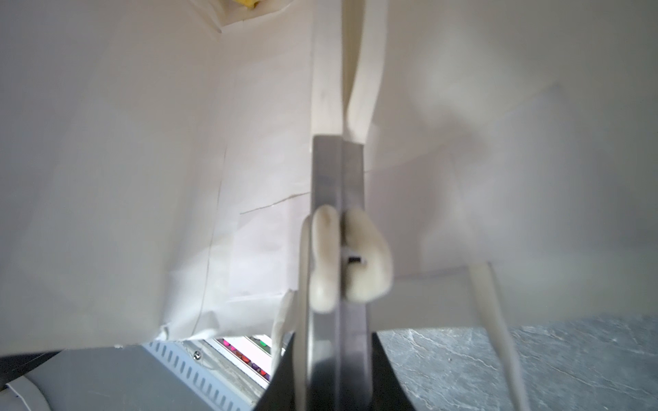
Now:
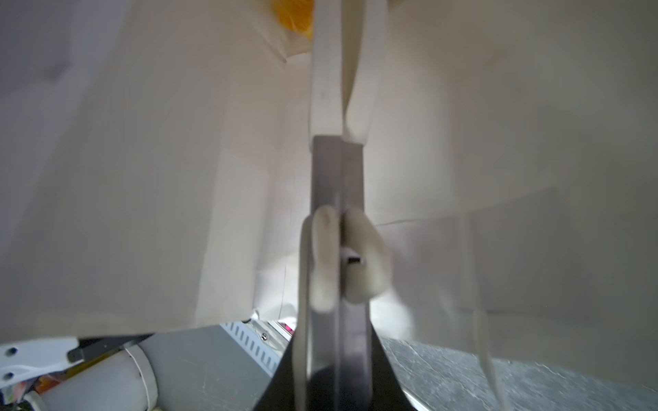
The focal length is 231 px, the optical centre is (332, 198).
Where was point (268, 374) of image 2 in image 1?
[202, 398]
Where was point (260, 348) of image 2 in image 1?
[192, 369]
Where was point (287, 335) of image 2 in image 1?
[225, 351]
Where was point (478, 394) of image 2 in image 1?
[422, 396]
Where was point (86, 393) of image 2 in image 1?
out of view
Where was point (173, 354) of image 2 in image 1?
[80, 386]
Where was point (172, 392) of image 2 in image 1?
out of view
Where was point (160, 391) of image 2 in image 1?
out of view
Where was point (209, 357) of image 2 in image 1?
[128, 386]
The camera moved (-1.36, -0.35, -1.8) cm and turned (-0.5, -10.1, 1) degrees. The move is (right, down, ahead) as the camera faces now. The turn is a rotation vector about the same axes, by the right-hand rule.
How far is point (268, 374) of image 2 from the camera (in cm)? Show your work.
In image 1: (202, 398)
Lens distortion: small, but non-square pixels can throw off triangulation
Estimated depth ≈ 33.2 cm
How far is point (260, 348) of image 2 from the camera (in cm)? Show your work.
In image 1: (192, 369)
Lens distortion: small, but non-square pixels can throw off triangulation
Estimated depth ≈ 33.4 cm
